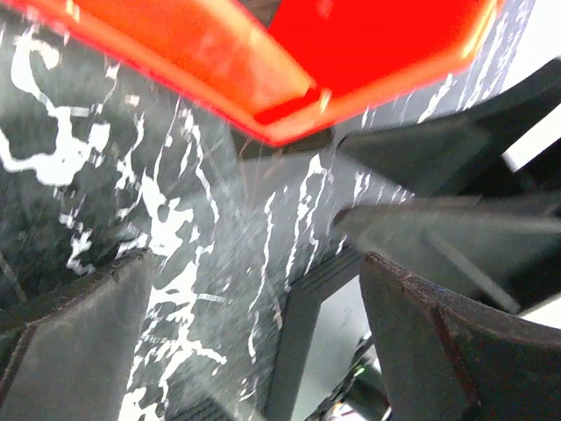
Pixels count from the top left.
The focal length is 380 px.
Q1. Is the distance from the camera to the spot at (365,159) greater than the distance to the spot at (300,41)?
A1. Yes.

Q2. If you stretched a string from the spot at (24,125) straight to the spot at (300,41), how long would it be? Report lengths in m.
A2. 0.08

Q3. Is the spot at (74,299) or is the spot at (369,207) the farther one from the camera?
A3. spot at (369,207)

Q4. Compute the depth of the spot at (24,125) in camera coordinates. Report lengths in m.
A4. 0.10

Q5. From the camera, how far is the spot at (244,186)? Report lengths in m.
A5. 0.18

